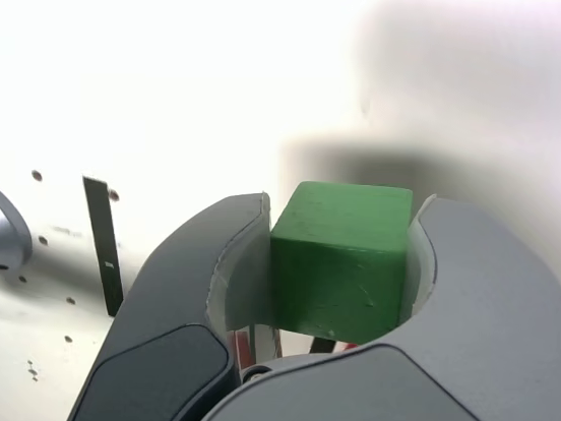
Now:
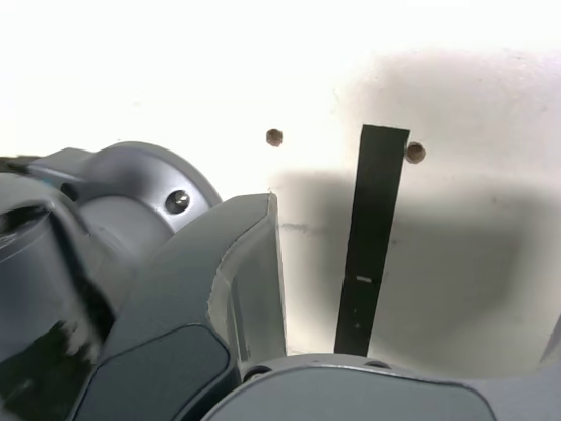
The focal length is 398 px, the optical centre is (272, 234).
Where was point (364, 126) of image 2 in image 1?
[84, 178]
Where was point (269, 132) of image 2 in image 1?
[33, 172]
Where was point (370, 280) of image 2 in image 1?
[112, 265]
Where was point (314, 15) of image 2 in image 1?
[41, 113]
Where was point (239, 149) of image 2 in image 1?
[18, 180]
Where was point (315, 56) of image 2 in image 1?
[47, 134]
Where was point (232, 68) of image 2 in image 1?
[2, 132]
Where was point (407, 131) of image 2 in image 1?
[106, 183]
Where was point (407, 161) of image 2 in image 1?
[111, 199]
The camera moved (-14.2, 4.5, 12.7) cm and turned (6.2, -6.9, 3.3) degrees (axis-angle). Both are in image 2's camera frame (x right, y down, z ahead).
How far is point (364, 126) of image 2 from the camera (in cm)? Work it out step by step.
Same point in image 1: (84, 178)
Lens distortion: small
Corrected for the turn = (84, 178) rotated by (-6.2, 6.9, -3.3) degrees = (139, 232)
Disparity in x = 139 - 364 = -225 px
Pixels from centre = 139 - 272 = -133 px
Depth = (focal length * move right - pixels from centre * move ahead) / disparity = (398 * (-14.2) - (-133) * 12.7) / (-225) = (-5651.6 - (-1689.1)) / (-225) = -3962.5 / (-225) = 17.6 cm
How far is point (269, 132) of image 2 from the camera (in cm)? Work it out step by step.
Same point in image 1: (33, 172)
Lens distortion: small
Corrected for the turn = (33, 172) rotated by (-6.2, 6.9, -3.3) degrees = (94, 230)
Disparity in x = 94 - 269 = -175 px
Pixels from centre = 94 - 272 = -178 px
Depth = (focal length * move right - pixels from centre * move ahead) / disparity = (398 * (-14.2) - (-178) * 12.7) / (-175) = (-5651.6 - (-2260.6)) / (-175) = -3391 / (-175) = 19.4 cm
